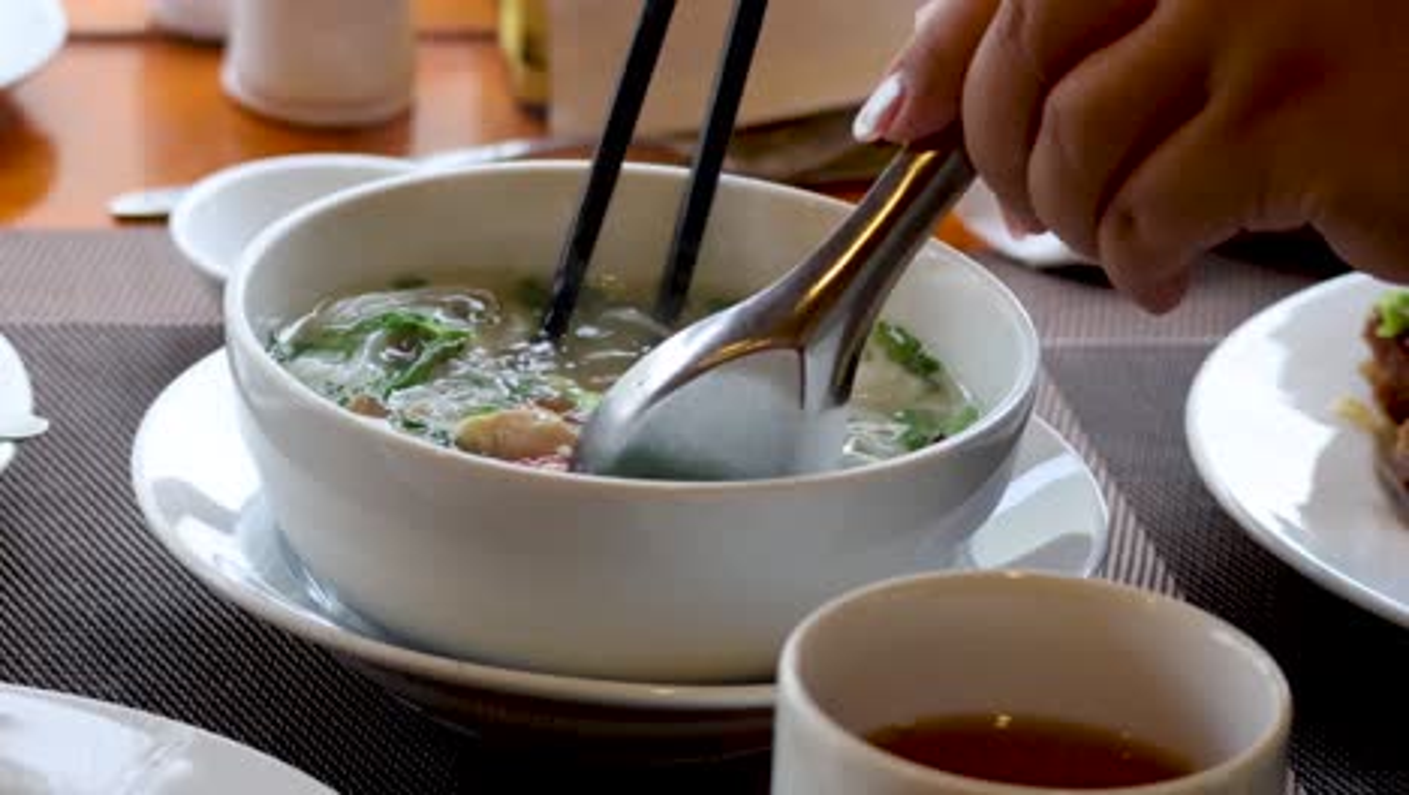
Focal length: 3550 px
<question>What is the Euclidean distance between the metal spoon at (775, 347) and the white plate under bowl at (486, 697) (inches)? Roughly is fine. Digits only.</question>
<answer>4</answer>
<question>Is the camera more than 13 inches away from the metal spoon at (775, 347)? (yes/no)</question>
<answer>Yes</answer>
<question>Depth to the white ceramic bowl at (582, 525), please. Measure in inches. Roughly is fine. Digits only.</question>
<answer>27</answer>
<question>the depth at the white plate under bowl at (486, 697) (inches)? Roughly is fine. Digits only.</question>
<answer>27</answer>
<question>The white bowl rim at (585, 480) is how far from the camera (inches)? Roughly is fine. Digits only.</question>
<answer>27</answer>
